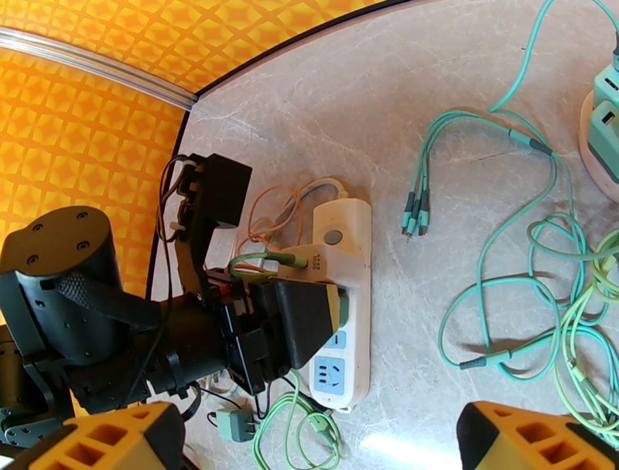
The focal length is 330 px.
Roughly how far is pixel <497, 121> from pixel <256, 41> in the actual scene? 44.2 centimeters
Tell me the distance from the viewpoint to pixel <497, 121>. 23.8 centimeters
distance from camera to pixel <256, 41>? 47.4 centimeters
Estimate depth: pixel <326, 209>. 30.9 centimeters
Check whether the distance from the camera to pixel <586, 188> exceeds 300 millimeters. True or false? False
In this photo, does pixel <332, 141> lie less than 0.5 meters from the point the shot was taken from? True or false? True
